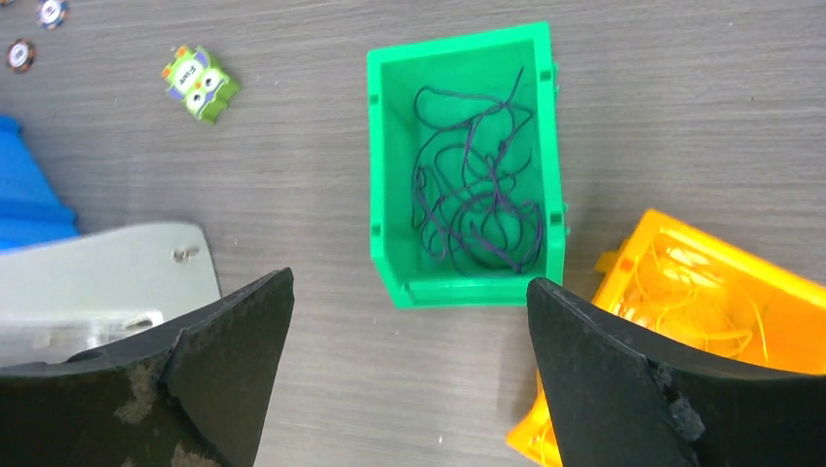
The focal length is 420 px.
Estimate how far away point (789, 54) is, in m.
0.294
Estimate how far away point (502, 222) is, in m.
0.330
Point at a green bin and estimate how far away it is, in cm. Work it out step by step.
Location: (469, 63)
Edges: (458, 37), (471, 304)
Size in pixels = sqrt((471 - 458)^2 + (304 - 37)^2) = 267 px
Real size: about 18.0 cm
Depth = focal length * real size / size in pixels = 420 * 18.0 / 267 = 28.3 cm
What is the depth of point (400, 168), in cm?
31.3
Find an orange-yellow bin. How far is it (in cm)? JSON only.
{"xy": [687, 286], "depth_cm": 29.6}
